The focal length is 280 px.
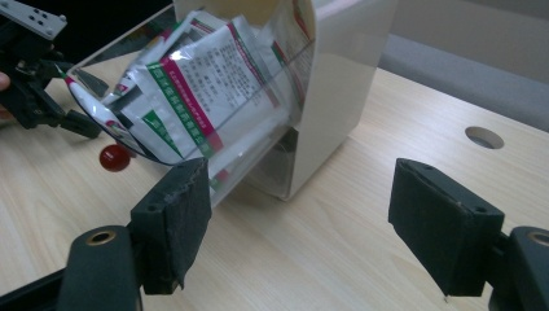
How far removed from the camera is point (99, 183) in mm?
288

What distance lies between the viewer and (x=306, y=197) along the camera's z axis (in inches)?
11.42

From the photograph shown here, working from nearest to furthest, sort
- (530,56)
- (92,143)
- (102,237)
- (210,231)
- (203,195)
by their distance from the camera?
(102,237) → (203,195) → (210,231) → (92,143) → (530,56)

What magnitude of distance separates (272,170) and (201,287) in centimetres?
10.9

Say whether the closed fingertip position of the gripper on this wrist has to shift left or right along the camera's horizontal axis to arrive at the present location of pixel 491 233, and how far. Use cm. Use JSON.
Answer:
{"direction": "right", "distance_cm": 4.2}

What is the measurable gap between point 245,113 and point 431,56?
75.95 inches

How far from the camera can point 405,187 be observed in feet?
0.289

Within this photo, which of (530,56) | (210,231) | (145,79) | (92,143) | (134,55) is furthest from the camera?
(530,56)

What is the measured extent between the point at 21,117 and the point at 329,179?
1.056ft

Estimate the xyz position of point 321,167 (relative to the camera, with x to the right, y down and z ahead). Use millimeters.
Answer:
(54, 14, 322)

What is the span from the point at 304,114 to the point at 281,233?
11.9 cm

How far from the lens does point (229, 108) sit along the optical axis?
164 mm

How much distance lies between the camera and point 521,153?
365 mm

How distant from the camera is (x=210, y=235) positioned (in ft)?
0.829

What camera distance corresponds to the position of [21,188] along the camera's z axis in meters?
0.278

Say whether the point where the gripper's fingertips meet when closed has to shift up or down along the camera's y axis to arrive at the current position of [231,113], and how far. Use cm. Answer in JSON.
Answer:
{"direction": "up", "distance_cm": 3.1}

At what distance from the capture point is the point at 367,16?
0.208m

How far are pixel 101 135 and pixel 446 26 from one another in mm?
1523

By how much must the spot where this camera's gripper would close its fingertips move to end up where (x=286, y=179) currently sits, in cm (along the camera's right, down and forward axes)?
(0.2, 1.4, 13.0)

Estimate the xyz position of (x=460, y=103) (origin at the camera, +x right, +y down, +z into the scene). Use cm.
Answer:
(29.9, -8.4, 44.8)

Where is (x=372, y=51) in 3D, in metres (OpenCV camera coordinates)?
(0.090, -0.095, 0.257)

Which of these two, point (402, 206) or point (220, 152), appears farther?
point (220, 152)

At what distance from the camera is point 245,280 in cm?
22.6

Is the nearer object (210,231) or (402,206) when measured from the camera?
(402,206)

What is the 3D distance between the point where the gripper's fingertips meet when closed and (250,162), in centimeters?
7.9

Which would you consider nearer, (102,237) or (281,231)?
(102,237)

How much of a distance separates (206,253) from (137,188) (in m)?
0.106
